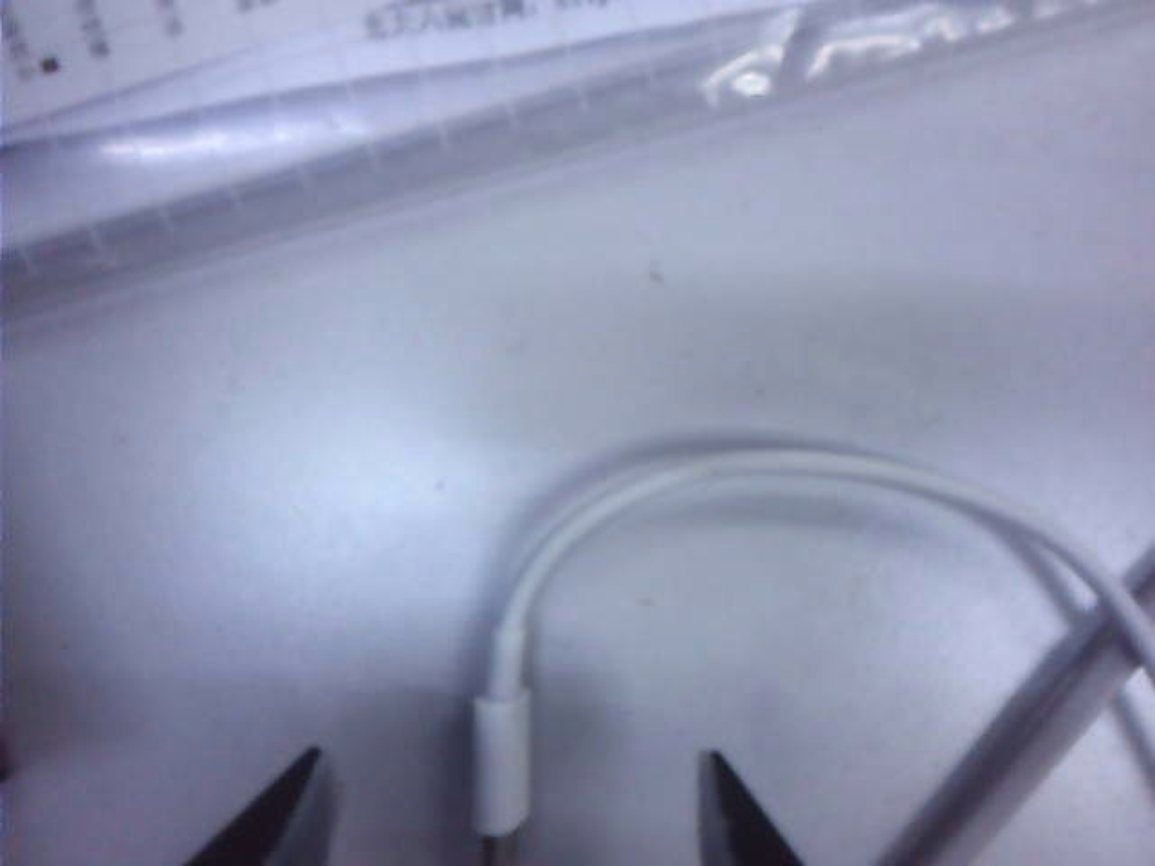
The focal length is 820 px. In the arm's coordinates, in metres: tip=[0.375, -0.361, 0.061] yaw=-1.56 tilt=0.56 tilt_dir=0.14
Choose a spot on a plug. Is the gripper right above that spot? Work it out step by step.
Plug: pixel (500, 767)
Going straight down, the gripper lands at: (543, 699)
Error right in the image ≈ -0.005 m
Error up in the image ≈ -0.010 m
Image right, in the arm's axes = (cos(yaw), sin(yaw)) = (cos(-1.56), sin(-1.56)) = (0.011, -1.000)
Image up, in the arm's axes = (-sin(yaw), cos(yaw)) = (1.000, 0.011)
Move = error right × image right + error up × image up = -0.005 × (0.011, -1.000) + (-0.010) × (1.000, 0.011) = (-0.010, 0.005) m
New position = tip + move = (0.375, -0.361) + (-0.010, 0.005) = (0.365, -0.356) m
Distance to move = √((-0.010)² + 0.005²) = 0.011 m
Lined up (within 0.02 m)? 0.011 < 0.02, so yes
